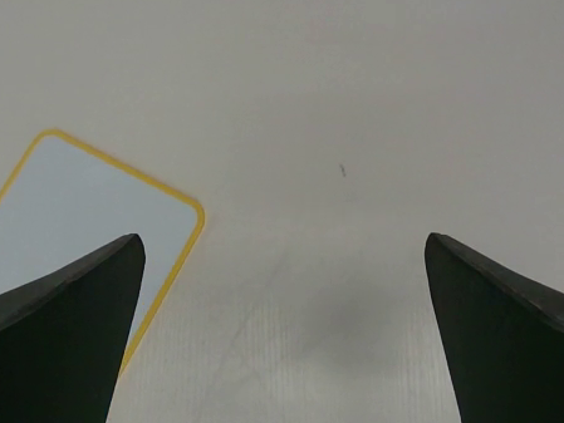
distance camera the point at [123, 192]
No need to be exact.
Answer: 49 cm
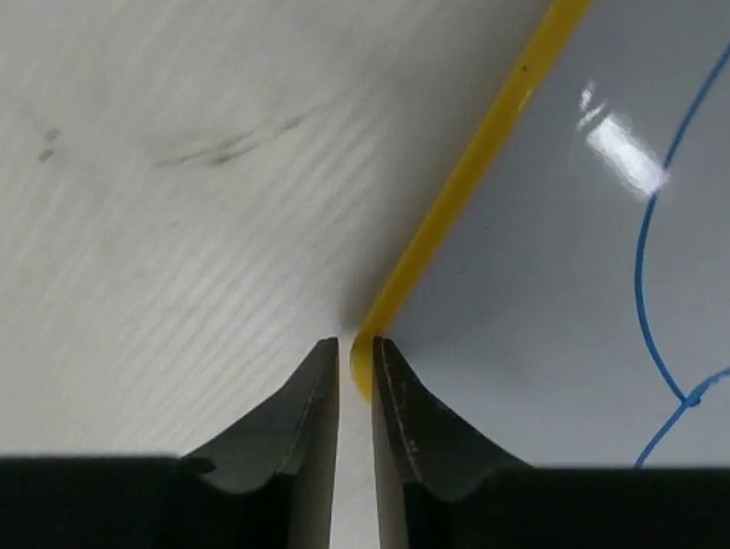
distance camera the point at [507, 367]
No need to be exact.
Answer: 15 cm
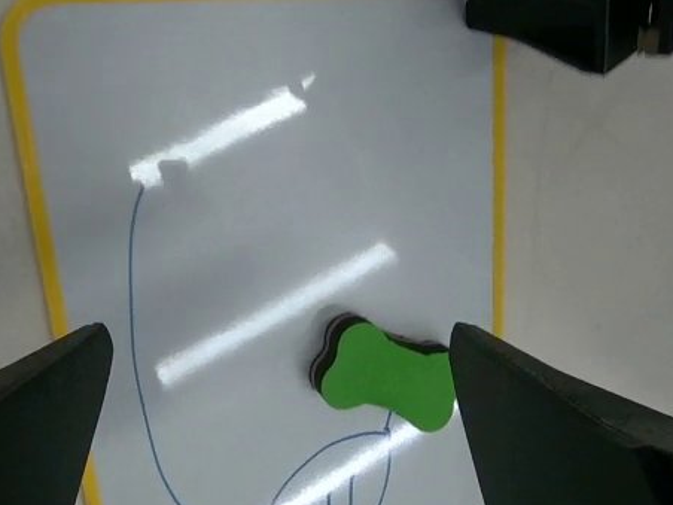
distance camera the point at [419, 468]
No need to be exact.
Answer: 30 cm
